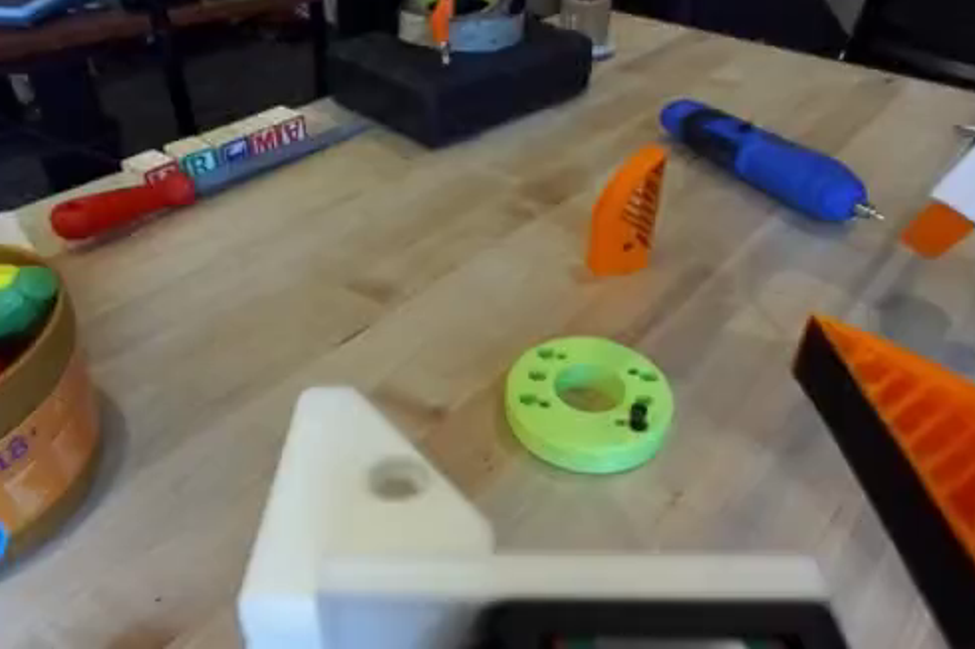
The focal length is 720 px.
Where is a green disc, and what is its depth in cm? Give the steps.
Pixel: (588, 391)
Edge pixels: (507, 405), (672, 405)
Size in the image = 672 − 507 = 165 px
Actual size ≈ 8.6 cm
Depth = focal length × actual size / size in the image = 720 × 8.6 / 165 = 37.5 cm
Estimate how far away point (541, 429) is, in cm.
36.4
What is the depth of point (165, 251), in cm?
52.4
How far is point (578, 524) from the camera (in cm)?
34.0
